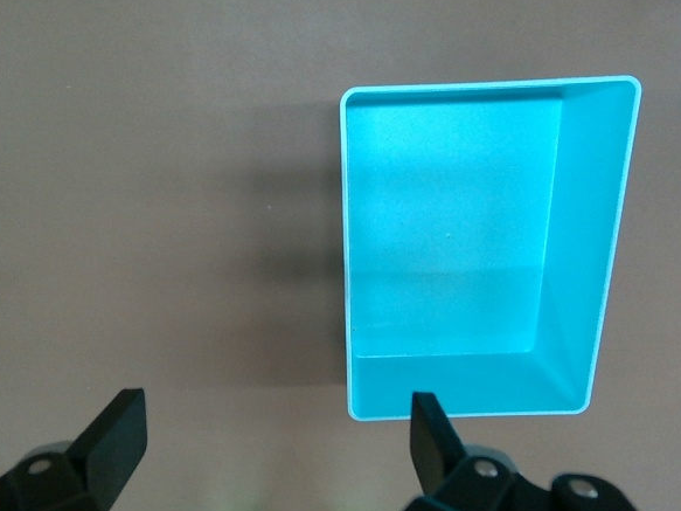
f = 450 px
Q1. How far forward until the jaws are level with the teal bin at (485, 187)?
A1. ~32.7 cm

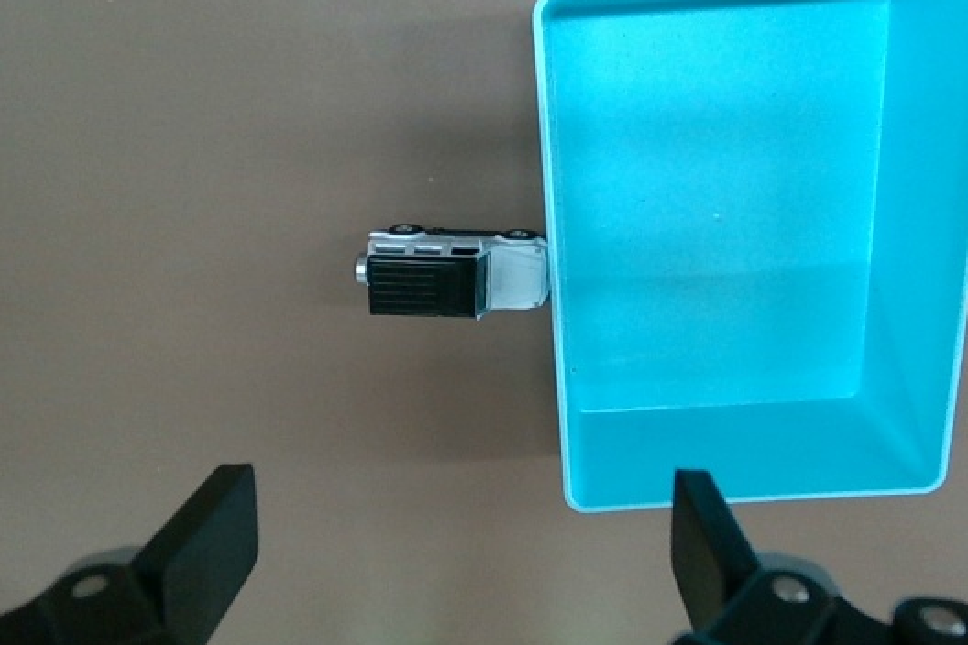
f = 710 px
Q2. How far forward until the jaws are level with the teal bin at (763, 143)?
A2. ~32.5 cm

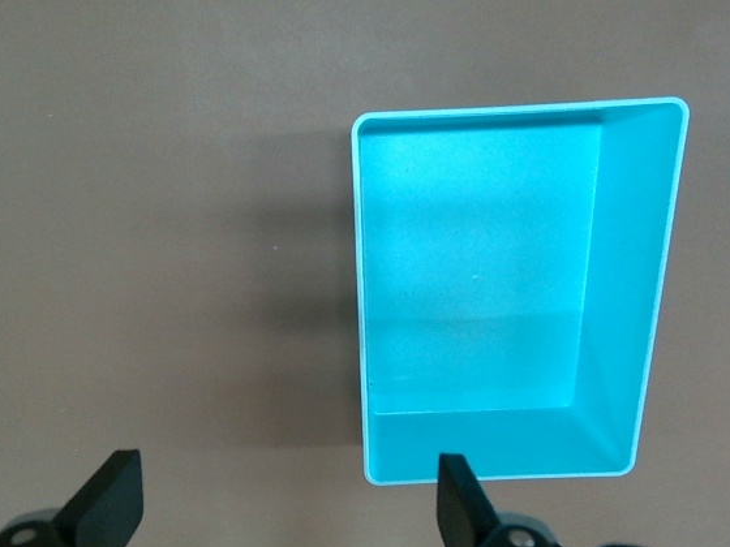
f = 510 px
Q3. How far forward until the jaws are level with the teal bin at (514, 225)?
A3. ~32.6 cm

